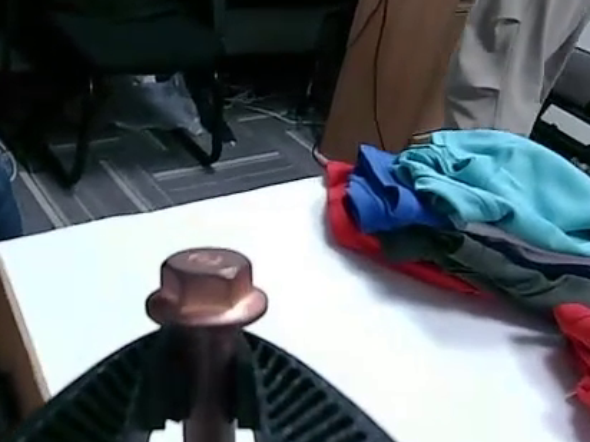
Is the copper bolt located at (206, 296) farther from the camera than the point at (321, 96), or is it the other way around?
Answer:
Of the two, the copper bolt located at (206, 296) and the point at (321, 96), the farther is the point at (321, 96).
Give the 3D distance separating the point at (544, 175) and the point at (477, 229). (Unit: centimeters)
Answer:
The point at (477, 229) lies at a distance from the point at (544, 175) of about 12.0 cm.
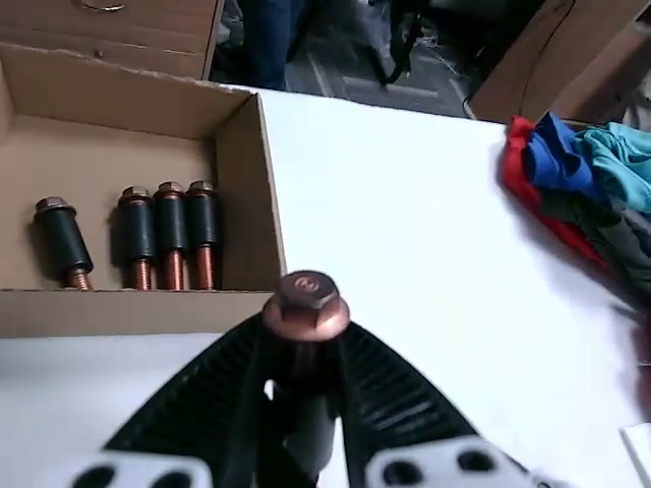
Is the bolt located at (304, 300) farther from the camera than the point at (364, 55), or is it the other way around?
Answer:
Of the two, the bolt located at (304, 300) and the point at (364, 55), the farther is the point at (364, 55).
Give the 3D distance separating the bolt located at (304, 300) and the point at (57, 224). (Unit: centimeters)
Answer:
The point at (57, 224) lies at a distance from the bolt located at (304, 300) of about 20.6 cm.
